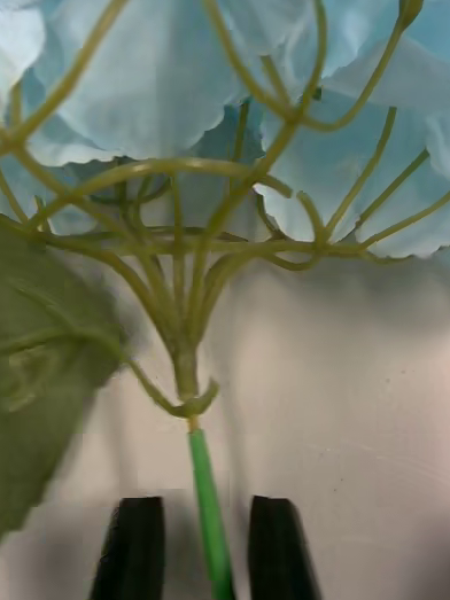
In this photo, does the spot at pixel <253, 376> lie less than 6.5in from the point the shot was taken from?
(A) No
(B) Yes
(B) Yes
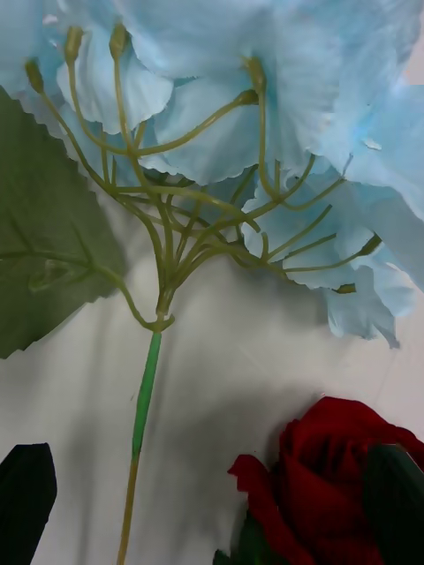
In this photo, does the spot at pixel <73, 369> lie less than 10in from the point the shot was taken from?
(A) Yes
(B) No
(A) Yes
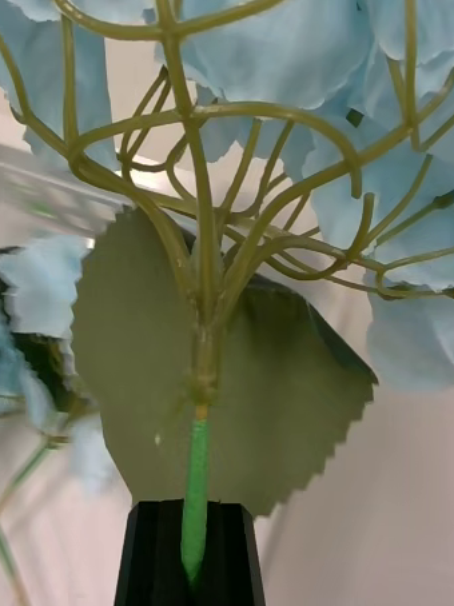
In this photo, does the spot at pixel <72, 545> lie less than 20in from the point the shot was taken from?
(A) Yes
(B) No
(A) Yes
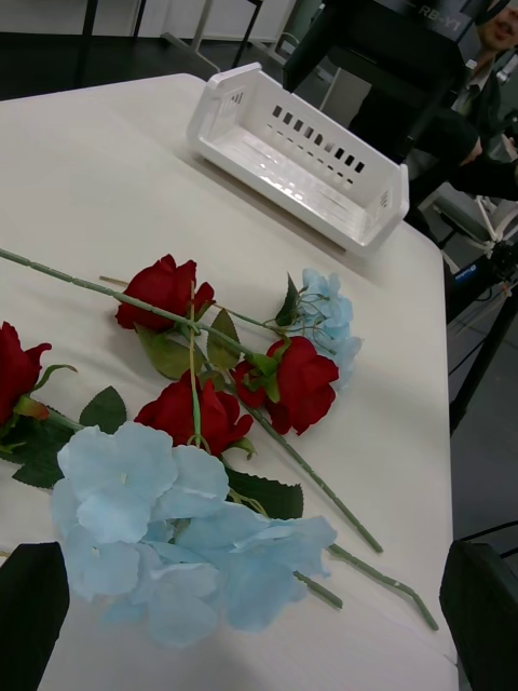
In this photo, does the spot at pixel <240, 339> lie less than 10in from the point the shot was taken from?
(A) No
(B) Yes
(A) No
